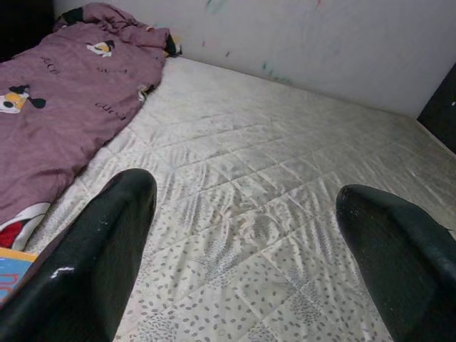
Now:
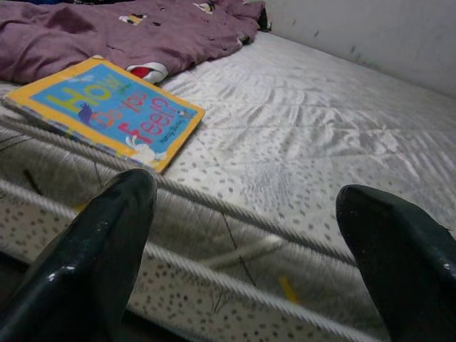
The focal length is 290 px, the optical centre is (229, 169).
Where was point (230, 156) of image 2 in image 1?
hidden
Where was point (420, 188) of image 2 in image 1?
[302, 286]
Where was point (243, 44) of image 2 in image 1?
[147, 94]
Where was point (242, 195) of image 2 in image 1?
out of view
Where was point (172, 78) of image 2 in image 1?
[59, 199]
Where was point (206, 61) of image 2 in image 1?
[101, 148]
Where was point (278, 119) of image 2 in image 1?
[174, 230]
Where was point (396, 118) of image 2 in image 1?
[296, 169]
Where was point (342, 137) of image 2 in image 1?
[238, 230]
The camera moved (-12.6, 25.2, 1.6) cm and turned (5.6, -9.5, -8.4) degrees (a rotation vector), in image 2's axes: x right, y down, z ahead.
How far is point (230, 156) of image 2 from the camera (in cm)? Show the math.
Match in image 1: hidden, so can't triangulate
Estimated depth: about 38.5 cm
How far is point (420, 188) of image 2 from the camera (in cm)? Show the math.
Match in image 1: (302, 286)
Lens distortion: small
Without the rotation = (302, 286) rotated by (-5.6, 9.5, 8.4) degrees = (338, 342)
Shift in y = 342 - 188 = 154 px
Pixels from centre = 342 - 169 = 173 px
Depth = (focal length * move down - pixels from centre * move ahead) / shift = (290 * 25.2 - 173 * 1.6) / 154 = (7308 - 276.8) / 154 = 7031.2 / 154 = 45.7 cm
